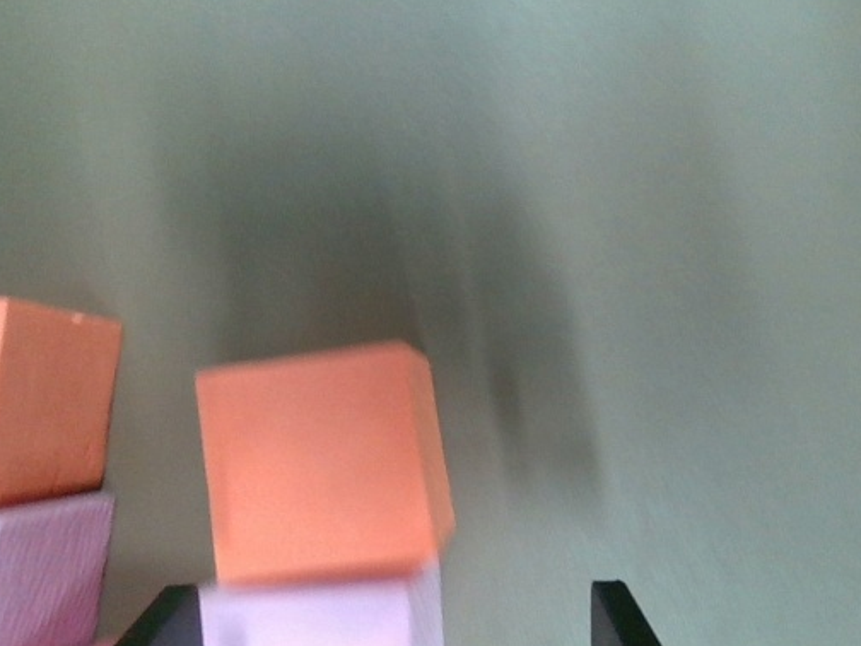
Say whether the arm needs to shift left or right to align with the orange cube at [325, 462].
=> Left
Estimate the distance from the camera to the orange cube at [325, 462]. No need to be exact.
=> Around 18 cm
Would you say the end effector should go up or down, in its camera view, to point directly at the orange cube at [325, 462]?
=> Up
